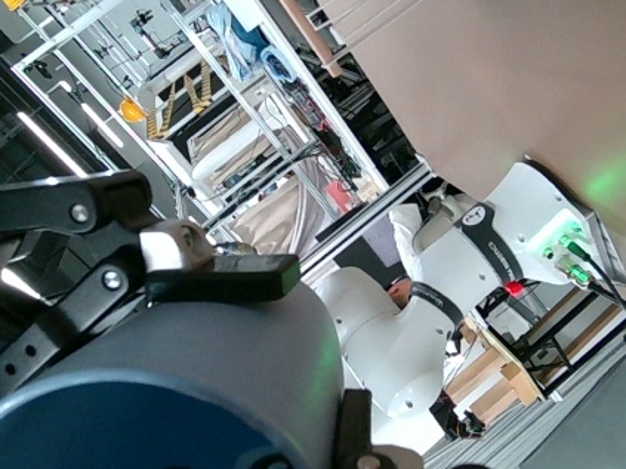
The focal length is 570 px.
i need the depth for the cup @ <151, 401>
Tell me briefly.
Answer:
17.9 cm from the camera.
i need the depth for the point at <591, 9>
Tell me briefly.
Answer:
46.0 cm from the camera.
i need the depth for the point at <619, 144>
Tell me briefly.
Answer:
54.8 cm from the camera.
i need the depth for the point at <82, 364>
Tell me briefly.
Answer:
11.7 cm from the camera.
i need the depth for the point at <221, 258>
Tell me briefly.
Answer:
17.6 cm from the camera.
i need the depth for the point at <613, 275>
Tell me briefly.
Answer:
74.7 cm from the camera.
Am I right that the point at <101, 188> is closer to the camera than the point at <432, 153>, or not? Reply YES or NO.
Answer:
YES
